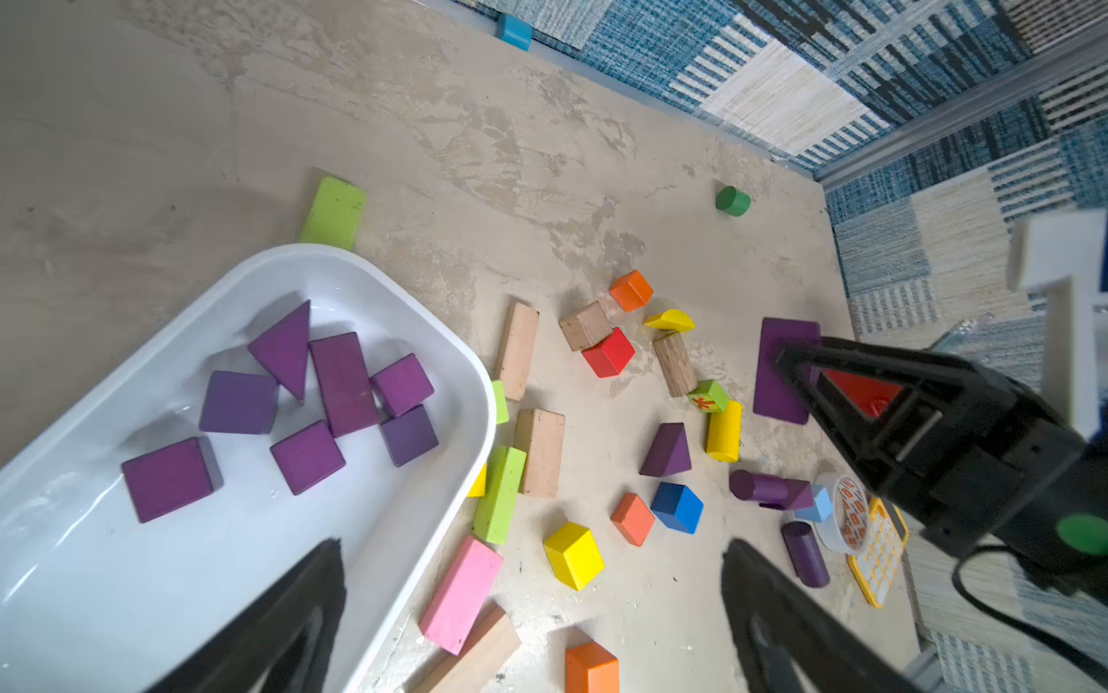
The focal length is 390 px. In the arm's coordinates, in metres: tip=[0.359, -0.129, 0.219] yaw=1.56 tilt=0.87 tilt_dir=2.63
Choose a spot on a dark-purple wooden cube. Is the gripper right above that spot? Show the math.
Dark-purple wooden cube: at (410, 434)
Going straight down, the gripper lands at: (392, 490)
Error right in the picture: about 0.007 m
Error up in the picture: about 0.034 m
Picture right, in the arm's axes = (cos(yaw), sin(yaw)) = (cos(1.56), sin(1.56)) = (0.011, 1.000)
Picture up, in the arm's axes = (-sin(yaw), cos(yaw)) = (-1.000, 0.011)
Move = error right * picture right + error up * picture up = 0.007 * (0.011, 1.000) + 0.034 * (-1.000, 0.011) = (-0.034, 0.007) m
Target = tip + move = (0.359, -0.129) + (-0.034, 0.007) = (0.325, -0.122) m
Distance to move = sqrt((-0.034)^2 + 0.007^2) = 0.035 m
Lined up (within 0.02 m)? 0.035 >= 0.02, so no
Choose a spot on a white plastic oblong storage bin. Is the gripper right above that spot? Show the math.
White plastic oblong storage bin: at (121, 593)
Going straight down, the gripper lands at: (392, 490)
Error right in the picture: about -0.125 m
Error up in the picture: about -0.040 m
Picture right, in the arm's axes = (cos(yaw), sin(yaw)) = (cos(1.56), sin(1.56)) = (0.011, 1.000)
Picture up, in the arm's axes = (-sin(yaw), cos(yaw)) = (-1.000, 0.011)
Move = error right * picture right + error up * picture up = -0.125 * (0.011, 1.000) + (-0.040) * (-1.000, 0.011) = (0.039, -0.125) m
Target = tip + move = (0.359, -0.129) + (0.039, -0.125) = (0.398, -0.254) m
Distance to move = sqrt(0.039^2 + (-0.125)^2) = 0.131 m
Lined up (within 0.02 m)? 0.131 >= 0.02, so no
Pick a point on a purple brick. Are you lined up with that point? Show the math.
Purple brick: at (309, 455)
Going straight down, the gripper lands at: (392, 490)
Error right in the picture: about -0.050 m
Error up in the picture: about 0.022 m
Picture right, in the arm's axes = (cos(yaw), sin(yaw)) = (cos(1.56), sin(1.56)) = (0.011, 1.000)
Picture up, in the arm's axes = (-sin(yaw), cos(yaw)) = (-1.000, 0.011)
Move = error right * picture right + error up * picture up = -0.050 * (0.011, 1.000) + 0.022 * (-1.000, 0.011) = (-0.023, -0.050) m
Target = tip + move = (0.359, -0.129) + (-0.023, -0.050) = (0.336, -0.179) m
Distance to move = sqrt((-0.023)^2 + (-0.050)^2) = 0.055 m
Lined up (within 0.02 m)? 0.055 >= 0.02, so no
